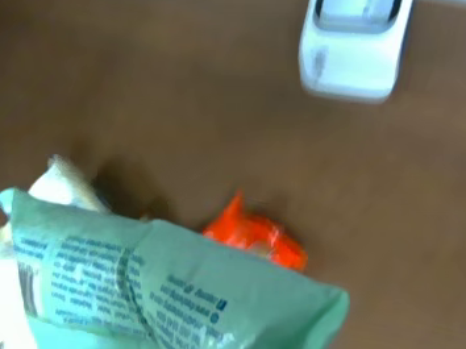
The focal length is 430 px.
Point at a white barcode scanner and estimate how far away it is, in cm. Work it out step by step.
Position in the image: (357, 16)
Edges: (304, 27), (401, 47)
Span in pixels = sqrt((401 - 304)^2 + (47 - 27)^2) = 99 px
Physical span: about 8.8 cm
Depth = focal length * physical span / span in pixels = 430 * 8.8 / 99 = 38.2 cm
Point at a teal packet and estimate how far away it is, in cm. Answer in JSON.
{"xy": [149, 299], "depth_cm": 8.7}
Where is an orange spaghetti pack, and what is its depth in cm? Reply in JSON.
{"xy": [245, 231], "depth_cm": 37.3}
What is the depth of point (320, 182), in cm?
40.9
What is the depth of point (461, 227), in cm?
35.5
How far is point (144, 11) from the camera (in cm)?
56.9
